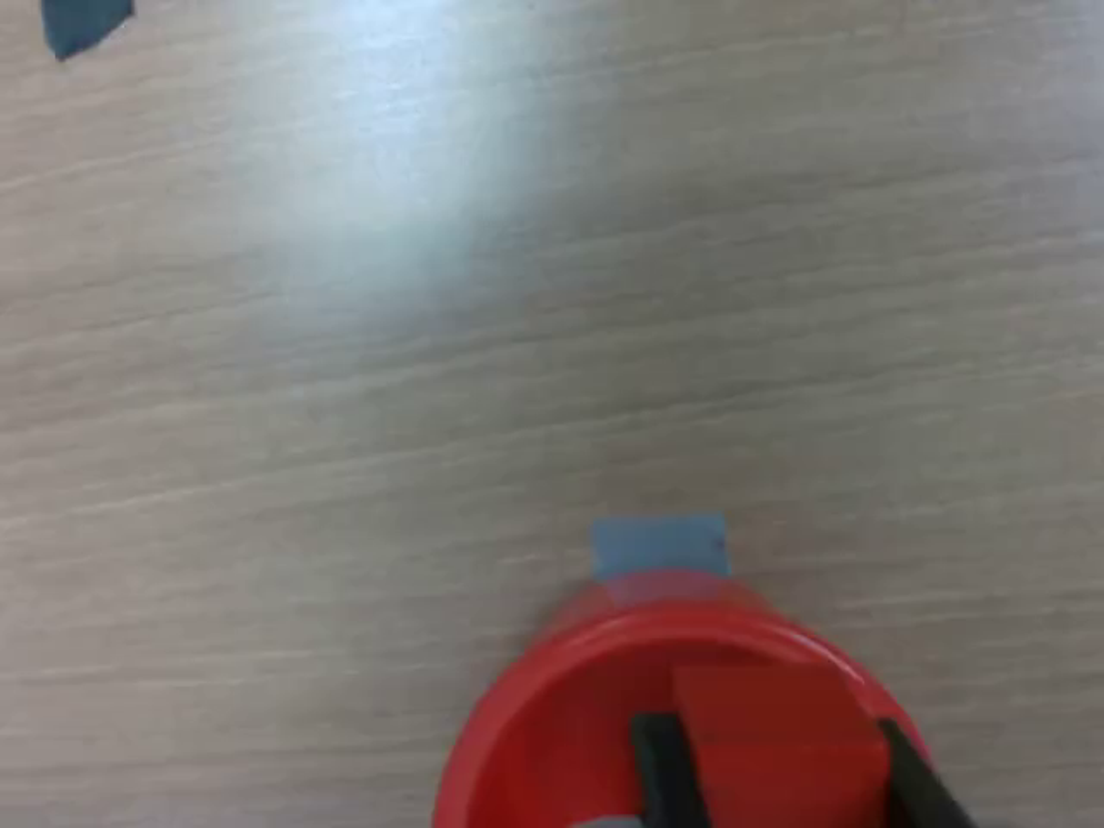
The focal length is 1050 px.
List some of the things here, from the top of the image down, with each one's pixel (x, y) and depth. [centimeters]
- blue tape piece: [620, 545], 26.8 cm
- red cup: [547, 746], 25.9 cm

